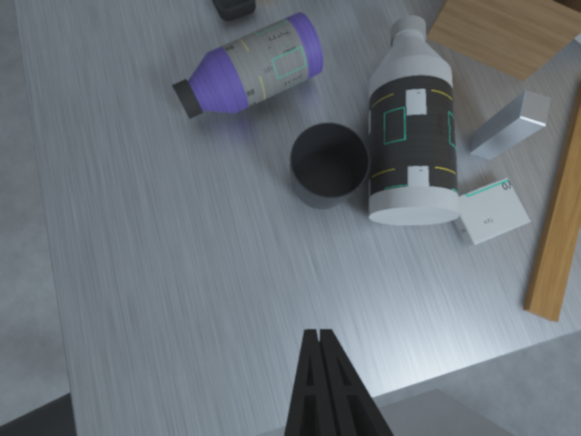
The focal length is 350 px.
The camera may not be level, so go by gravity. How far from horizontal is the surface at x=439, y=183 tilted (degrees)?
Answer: 14°
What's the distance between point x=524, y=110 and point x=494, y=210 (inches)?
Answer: 3.3 in
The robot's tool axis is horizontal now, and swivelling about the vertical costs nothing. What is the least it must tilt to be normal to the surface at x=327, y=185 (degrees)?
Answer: 90°
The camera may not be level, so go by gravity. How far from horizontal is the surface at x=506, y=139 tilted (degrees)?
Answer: 90°
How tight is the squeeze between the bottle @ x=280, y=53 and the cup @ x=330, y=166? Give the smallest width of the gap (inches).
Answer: 2.2 in
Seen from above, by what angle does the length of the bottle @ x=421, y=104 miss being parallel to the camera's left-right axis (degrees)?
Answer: 87°
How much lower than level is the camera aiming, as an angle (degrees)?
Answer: 78°
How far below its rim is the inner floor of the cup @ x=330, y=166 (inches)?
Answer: 1.8 in
